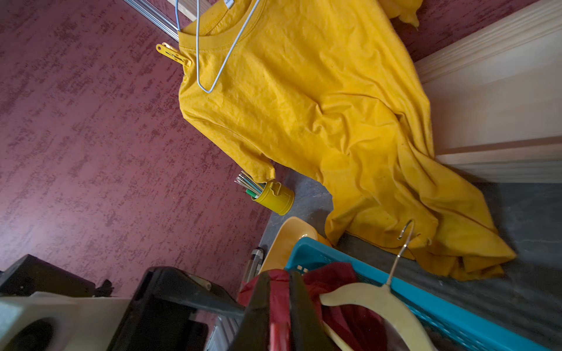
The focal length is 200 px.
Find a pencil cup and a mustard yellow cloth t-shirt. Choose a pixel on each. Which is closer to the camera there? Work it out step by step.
Pencil cup: at (276, 198), depth ~ 63.5 cm
Mustard yellow cloth t-shirt: at (317, 103), depth ~ 40.9 cm
Depths: 40.9 < 63.5
Closer to the camera: mustard yellow cloth t-shirt
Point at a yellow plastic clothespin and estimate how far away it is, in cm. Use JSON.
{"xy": [164, 49], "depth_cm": 33.8}
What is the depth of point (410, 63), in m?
0.281
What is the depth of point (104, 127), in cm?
59.9
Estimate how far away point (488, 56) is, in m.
0.335
